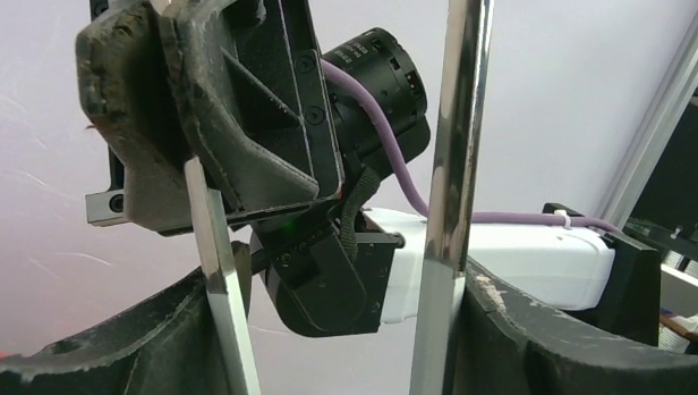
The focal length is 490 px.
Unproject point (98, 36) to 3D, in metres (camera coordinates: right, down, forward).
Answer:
(-0.037, -0.023, 0.071)

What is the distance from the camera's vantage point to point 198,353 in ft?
0.303

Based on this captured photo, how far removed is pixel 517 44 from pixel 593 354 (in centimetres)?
65.0

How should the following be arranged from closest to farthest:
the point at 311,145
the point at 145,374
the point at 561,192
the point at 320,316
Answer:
the point at 145,374, the point at 311,145, the point at 320,316, the point at 561,192

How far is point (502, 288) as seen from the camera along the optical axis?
0.346 ft

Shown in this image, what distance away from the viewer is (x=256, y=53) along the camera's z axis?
15.1 cm

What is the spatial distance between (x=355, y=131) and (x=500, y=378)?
0.172 metres

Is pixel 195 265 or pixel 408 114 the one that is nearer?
pixel 408 114

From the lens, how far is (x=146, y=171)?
0.095 metres

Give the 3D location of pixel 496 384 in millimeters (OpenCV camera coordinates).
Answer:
(25, 32, 85)

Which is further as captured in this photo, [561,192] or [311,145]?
[561,192]

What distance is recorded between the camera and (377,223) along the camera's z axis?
0.949ft

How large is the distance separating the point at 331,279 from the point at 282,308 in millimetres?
31

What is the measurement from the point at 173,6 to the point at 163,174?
33mm

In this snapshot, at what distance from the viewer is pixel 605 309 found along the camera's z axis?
0.346 meters

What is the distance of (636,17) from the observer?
0.665 metres

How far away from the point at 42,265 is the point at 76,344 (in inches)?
25.45

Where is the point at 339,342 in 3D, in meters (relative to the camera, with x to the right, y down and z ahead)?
(-0.015, 0.212, 0.723)

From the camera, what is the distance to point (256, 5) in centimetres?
14.5

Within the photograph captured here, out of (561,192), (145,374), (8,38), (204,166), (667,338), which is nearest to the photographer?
(145,374)

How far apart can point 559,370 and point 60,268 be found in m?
0.690

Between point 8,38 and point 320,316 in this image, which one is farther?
point 8,38

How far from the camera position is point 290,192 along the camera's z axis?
0.125 meters
